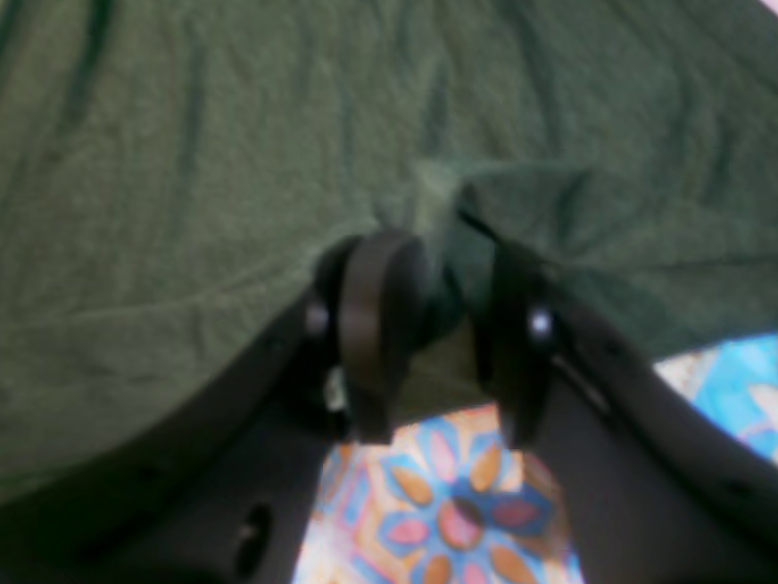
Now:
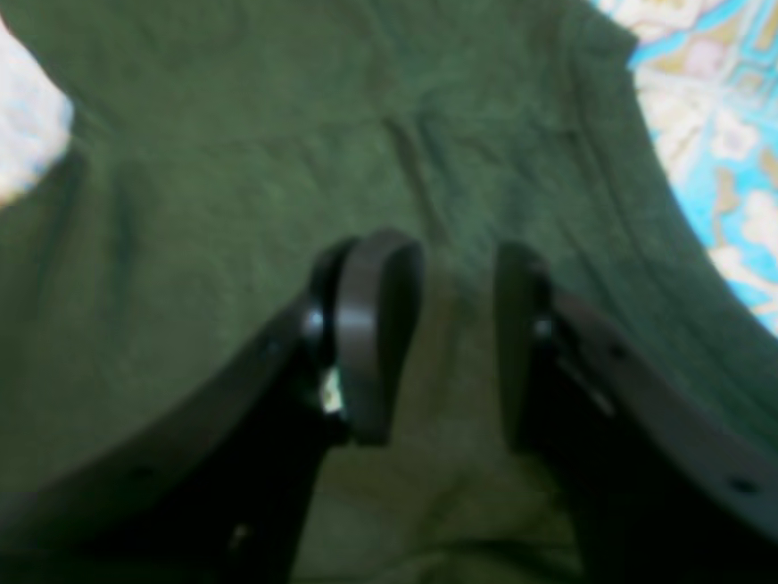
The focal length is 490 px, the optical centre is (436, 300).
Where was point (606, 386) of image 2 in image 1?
on the gripper
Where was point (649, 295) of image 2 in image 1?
hidden
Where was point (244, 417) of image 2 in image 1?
on the gripper
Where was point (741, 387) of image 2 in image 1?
out of view
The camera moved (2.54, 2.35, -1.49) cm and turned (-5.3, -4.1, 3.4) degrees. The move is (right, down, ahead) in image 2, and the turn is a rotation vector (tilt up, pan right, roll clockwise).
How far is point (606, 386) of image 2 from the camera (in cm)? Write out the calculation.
In image 1: it moves with the camera, so can't triangulate
Depth by eye ~ 7.3 cm
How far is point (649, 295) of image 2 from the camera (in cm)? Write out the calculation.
In image 1: hidden, so can't triangulate
Depth by eye ~ 15.9 cm
